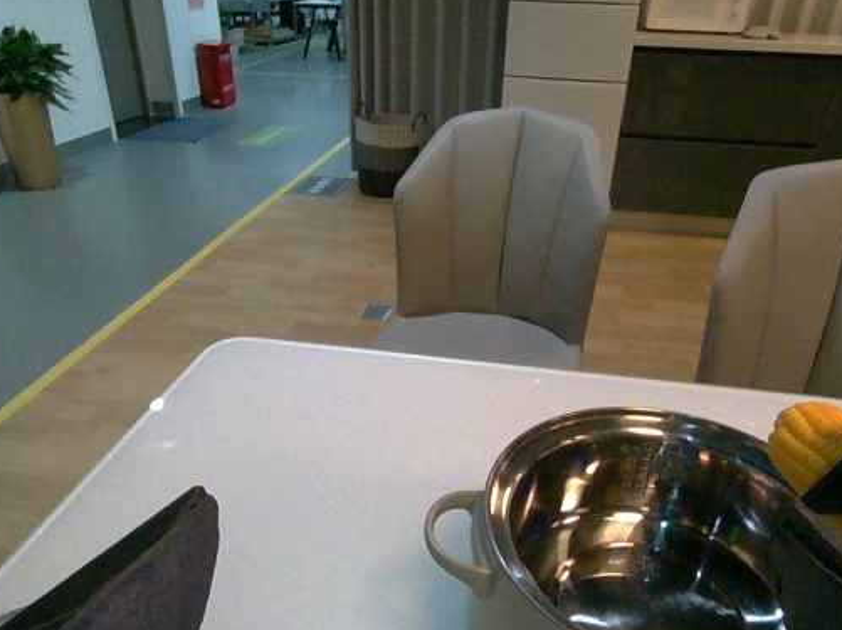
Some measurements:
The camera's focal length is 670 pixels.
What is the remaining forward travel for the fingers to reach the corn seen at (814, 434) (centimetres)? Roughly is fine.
18 cm
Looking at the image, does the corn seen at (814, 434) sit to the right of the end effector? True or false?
True
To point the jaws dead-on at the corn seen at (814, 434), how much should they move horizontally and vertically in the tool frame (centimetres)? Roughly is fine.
Right: 17 cm and down: 11 cm
